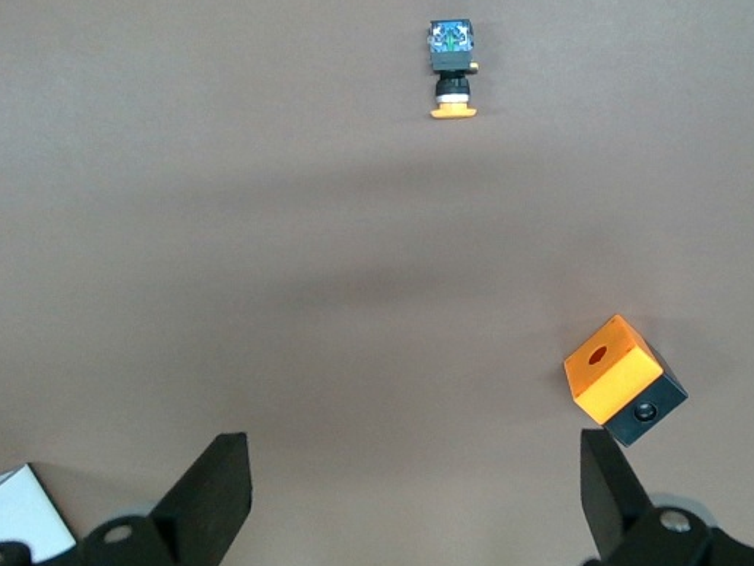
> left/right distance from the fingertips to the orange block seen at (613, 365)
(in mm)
It comes to 148 millimeters right.
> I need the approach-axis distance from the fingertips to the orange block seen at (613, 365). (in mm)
That'd be 298 millimeters.
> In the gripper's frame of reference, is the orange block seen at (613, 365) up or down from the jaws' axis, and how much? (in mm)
It's 84 millimeters down.
